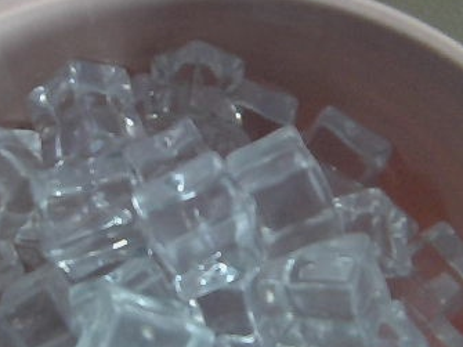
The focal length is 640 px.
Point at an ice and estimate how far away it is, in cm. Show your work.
Pixel: (196, 216)
Endpoints: (175, 169), (230, 282)
Span in pixels = sqrt((230 - 175)^2 + (282 - 169)^2) = 126 px
Real span ≈ 2.9 cm
Depth = focal length * real span / span in pixels = 640 * 2.9 / 126 = 14.7 cm
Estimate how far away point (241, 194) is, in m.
0.148
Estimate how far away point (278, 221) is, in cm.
15.2
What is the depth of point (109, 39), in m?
0.145
